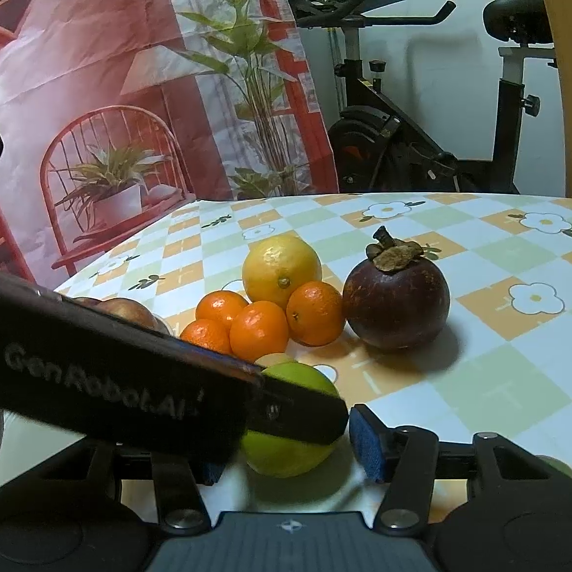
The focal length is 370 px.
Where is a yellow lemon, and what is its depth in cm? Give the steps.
Position in the image: (278, 264)
Edges: (246, 295), (308, 244)
Apparent size = sqrt((308 - 246)^2 + (295 - 244)^2) = 80 px
Real size: about 5.3 cm
Distance from the camera = focal length * real size / apparent size = 370 * 5.3 / 80 = 24.5 cm
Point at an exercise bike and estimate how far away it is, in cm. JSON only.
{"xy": [382, 151], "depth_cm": 107.4}
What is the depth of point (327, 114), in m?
1.309
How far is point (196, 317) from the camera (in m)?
0.251
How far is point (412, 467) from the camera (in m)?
0.077
